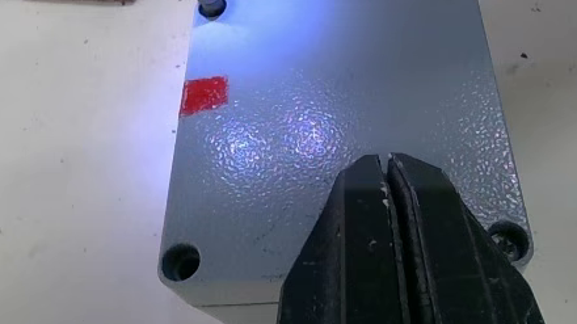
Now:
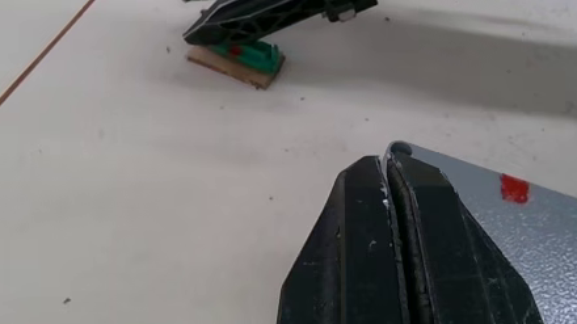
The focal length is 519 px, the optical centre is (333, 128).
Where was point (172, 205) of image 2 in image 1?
[57, 177]
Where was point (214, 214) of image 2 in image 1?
[110, 171]
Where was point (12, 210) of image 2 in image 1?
out of view
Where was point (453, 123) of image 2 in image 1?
out of view
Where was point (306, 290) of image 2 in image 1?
on the gripper
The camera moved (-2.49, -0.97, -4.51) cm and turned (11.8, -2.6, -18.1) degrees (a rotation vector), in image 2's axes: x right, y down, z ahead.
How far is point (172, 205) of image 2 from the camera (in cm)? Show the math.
Match in image 1: (57, 177)
Lens distortion: small
Without the rotation = (57, 177) rotated by (-11.8, 2.6, 18.1) degrees = (62, 198)
Parallax in x = 62 - 172 = -110 px
Pixels from centre = 62 - 333 = -271 px
Depth = (focal length * move right - pixels from centre * move ahead) / parallax = (519 * (-2.49) - (-271) * (-4.51)) / (-110) = (-1292.31 - 1222.21) / (-110) = -2514.52 / (-110) = 22.9 cm
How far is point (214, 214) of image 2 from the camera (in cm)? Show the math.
Match in image 1: (110, 171)
Lens distortion: small
Without the rotation = (110, 171) rotated by (-11.8, 2.6, 18.1) degrees = (113, 209)
Parallax in x = 113 - 214 = -101 px
Pixels from centre = 113 - 333 = -220 px
Depth = (focal length * move right - pixels from centre * move ahead) / parallax = (519 * (-2.49) - (-220) * (-4.51)) / (-101) = (-1292.31 - 992.2) / (-101) = -2284.51 / (-101) = 22.6 cm
